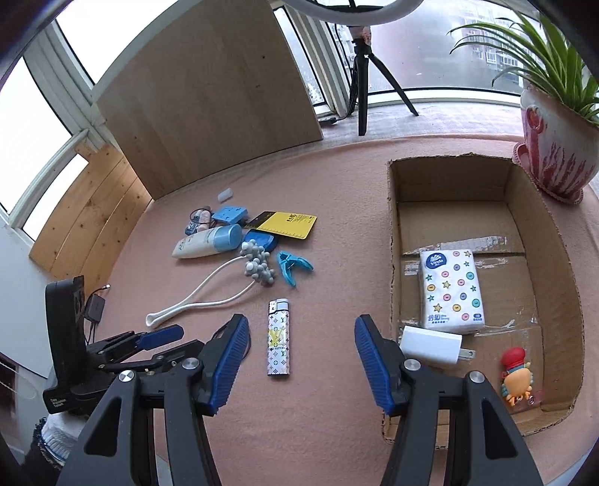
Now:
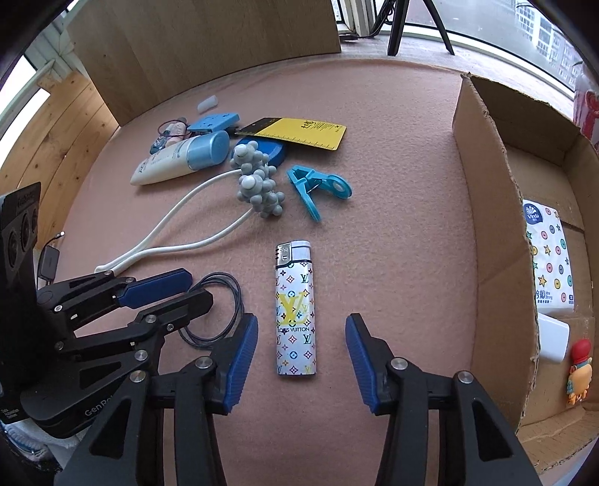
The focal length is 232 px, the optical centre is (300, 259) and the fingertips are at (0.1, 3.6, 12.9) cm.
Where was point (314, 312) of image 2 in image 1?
[288, 339]
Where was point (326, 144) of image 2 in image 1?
[300, 234]
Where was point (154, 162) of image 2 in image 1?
[190, 243]
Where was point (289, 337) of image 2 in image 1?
[274, 353]
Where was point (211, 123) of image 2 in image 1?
[228, 216]
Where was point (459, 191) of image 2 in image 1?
[389, 254]
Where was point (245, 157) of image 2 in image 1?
[248, 250]
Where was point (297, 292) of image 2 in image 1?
[279, 328]
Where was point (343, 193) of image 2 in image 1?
[308, 268]
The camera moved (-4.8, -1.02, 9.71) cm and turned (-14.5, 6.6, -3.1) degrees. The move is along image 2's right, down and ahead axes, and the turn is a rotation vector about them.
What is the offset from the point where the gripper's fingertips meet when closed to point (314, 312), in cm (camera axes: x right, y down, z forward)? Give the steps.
In image 1: (288, 339)
Lens distortion: small
Without the rotation = (288, 339) rotated by (14.5, -6.6, 3.1) degrees = (260, 277)
Parallax in x = 260 - 314 = -54 px
Pixels from centre = 260 - 300 = -40 px
Depth = (focal length * move right - pixels from centre * move ahead) / parallax = (232 * (-4.8) - (-40) * 9.71) / (-54) = (-1113.6 - (-388.4)) / (-54) = -725.2 / (-54) = 13.4 cm
Right of the camera = (x - centre x) * depth / focal length = (314 - 300) * 13.4 / 232 = 0.8 cm
Down from the camera = (y - centre y) * depth / focal length = (312 - 259) * 13.4 / 232 = 3.1 cm
Offset = (right, down, depth) - fingertips = (0.8, 3.1, 13.4) - (0.1, 3.6, 12.9) = (0.7, -0.5, 0.5) cm
Would closing now pinch that exact spot? maybe
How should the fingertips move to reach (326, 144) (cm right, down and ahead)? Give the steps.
In image 1: (300, 234)
Lens distortion: small
Without the rotation = (300, 234) rotated by (14.5, -6.6, 3.1) degrees = (275, 170)
Parallax in x = 275 - 326 = -51 px
Pixels from centre = 275 - 300 = -25 px
Depth = (focal length * move right - pixels from centre * move ahead) / parallax = (232 * (-4.8) - (-25) * 9.71) / (-51) = (-1113.6 - (-242.75)) / (-51) = -870.85 / (-51) = 17.1 cm
Right of the camera ~ 2.1 cm
Down from the camera ~ -9.4 cm
Offset = (right, down, depth) - fingertips = (2.1, -9.4, 17.1) - (0.1, 3.6, 12.9) = (2.0, -13.0, 4.2) cm
Would closing now pinch that exact spot? no
